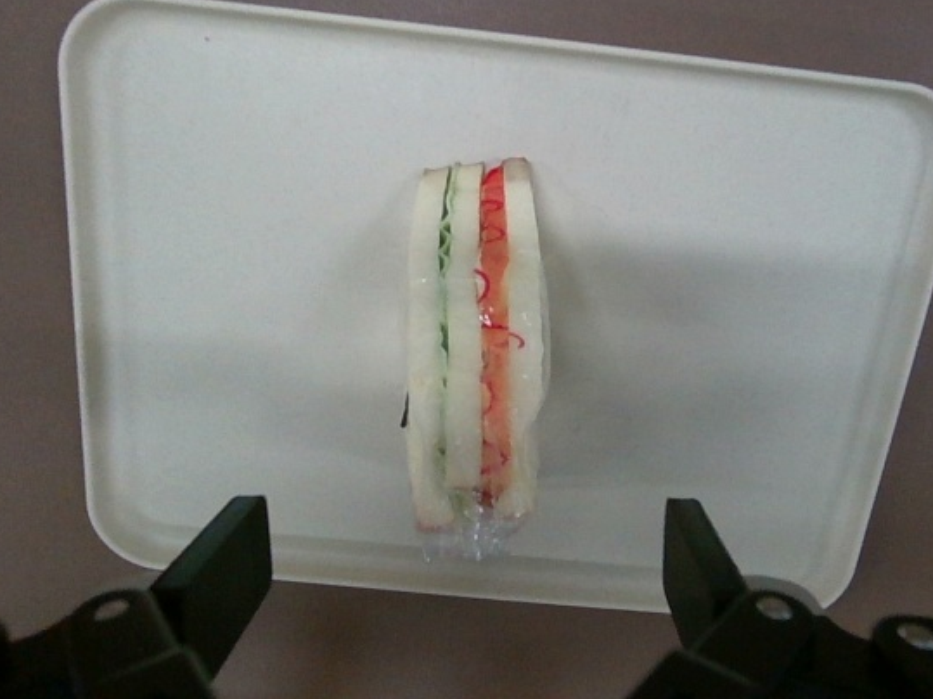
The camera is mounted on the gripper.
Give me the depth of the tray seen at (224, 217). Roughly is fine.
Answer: 11 inches
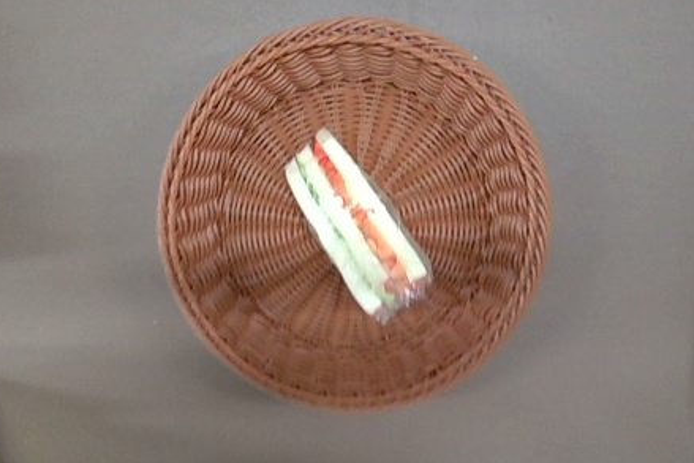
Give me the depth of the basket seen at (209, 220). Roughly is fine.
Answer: 19 inches
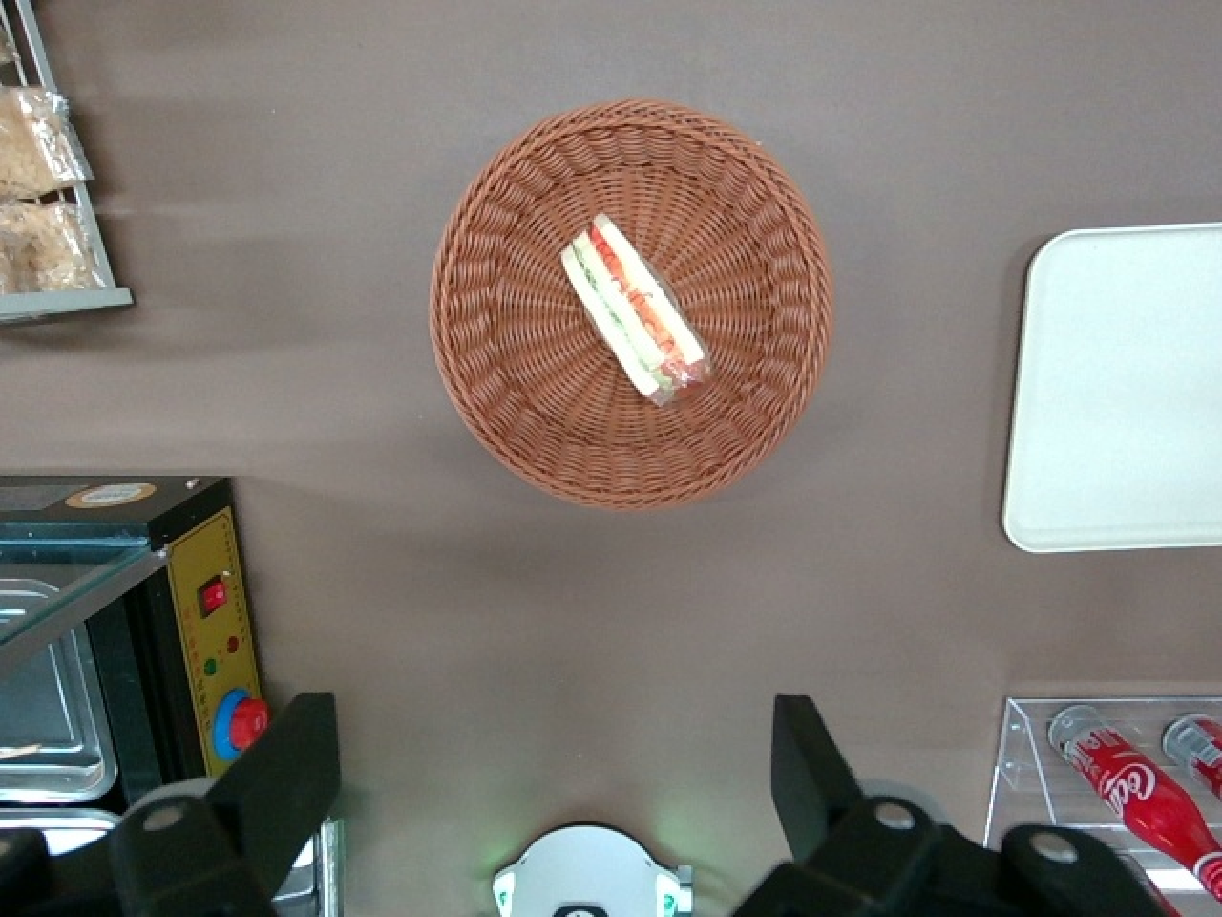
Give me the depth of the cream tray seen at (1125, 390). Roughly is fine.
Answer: 24 inches
